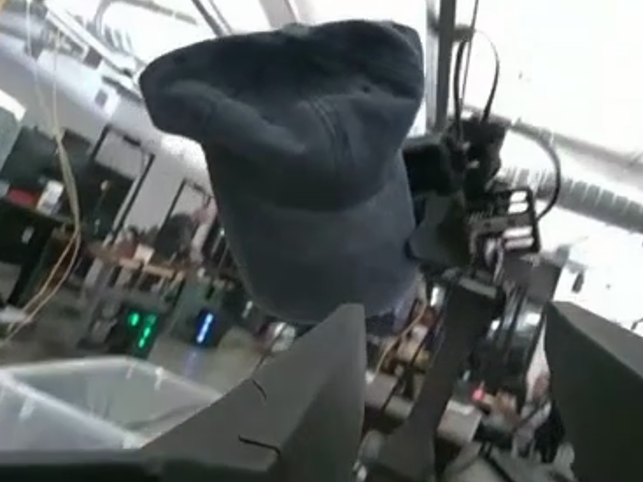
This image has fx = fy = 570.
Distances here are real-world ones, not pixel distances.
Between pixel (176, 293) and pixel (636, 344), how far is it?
6.07 metres
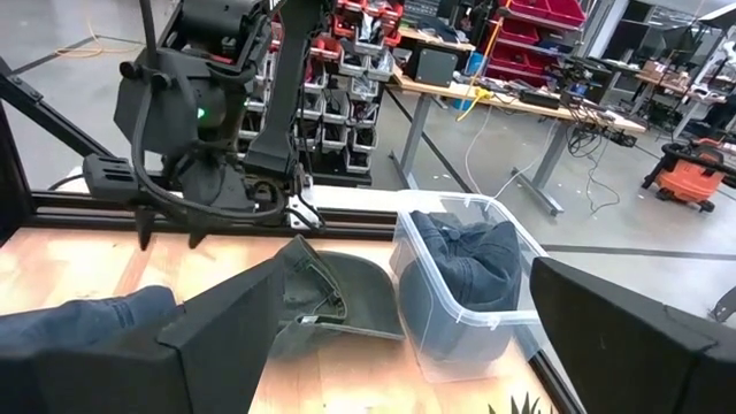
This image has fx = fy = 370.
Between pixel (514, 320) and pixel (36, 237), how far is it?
0.67 metres
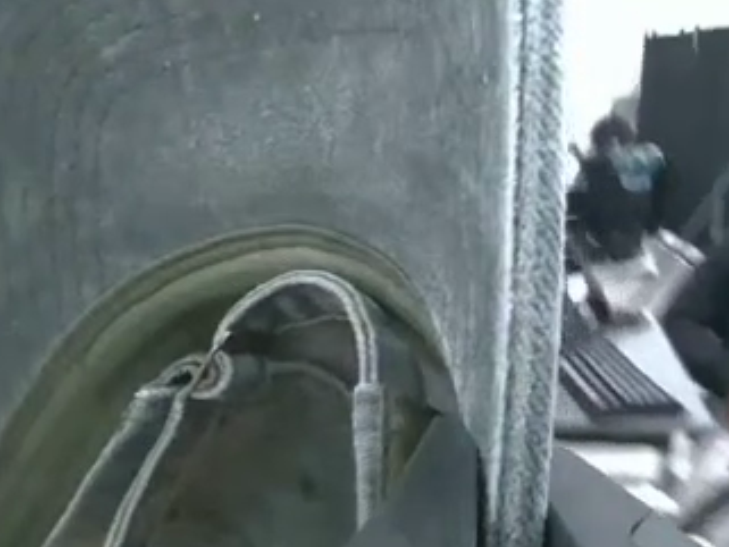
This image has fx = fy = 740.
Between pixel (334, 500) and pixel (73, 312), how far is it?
0.07 metres
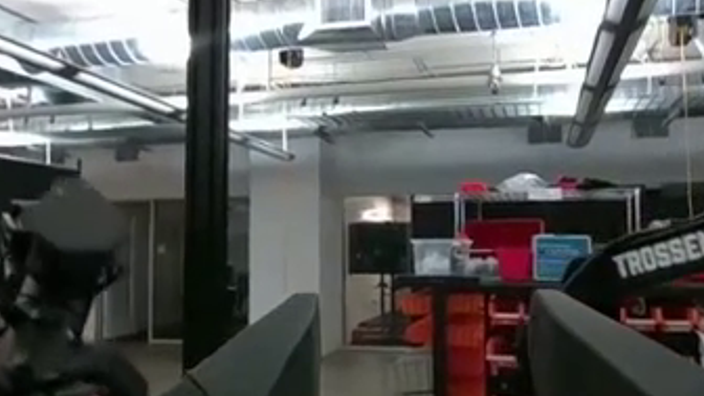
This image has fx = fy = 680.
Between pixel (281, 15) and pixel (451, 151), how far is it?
2.14 metres
